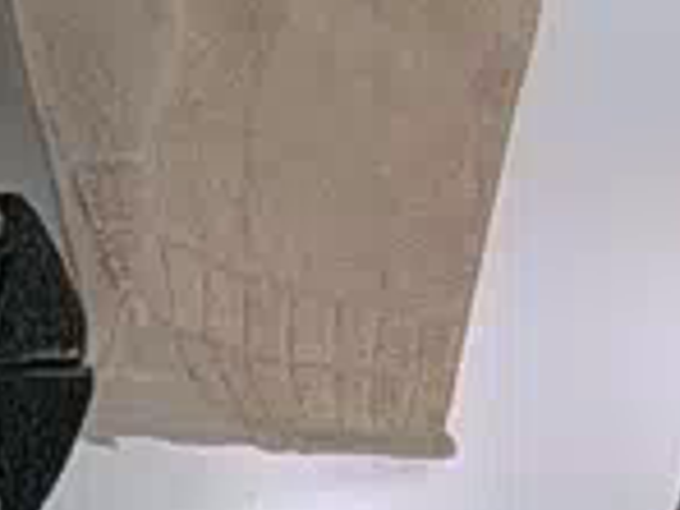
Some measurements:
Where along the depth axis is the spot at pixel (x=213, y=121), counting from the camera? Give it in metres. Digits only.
0.39
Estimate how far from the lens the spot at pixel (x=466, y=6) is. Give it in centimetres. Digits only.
46
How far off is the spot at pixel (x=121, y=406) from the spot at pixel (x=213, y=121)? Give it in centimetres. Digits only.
11
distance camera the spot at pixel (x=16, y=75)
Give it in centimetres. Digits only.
36
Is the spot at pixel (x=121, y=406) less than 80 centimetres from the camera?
yes
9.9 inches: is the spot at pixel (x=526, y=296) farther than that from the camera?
yes
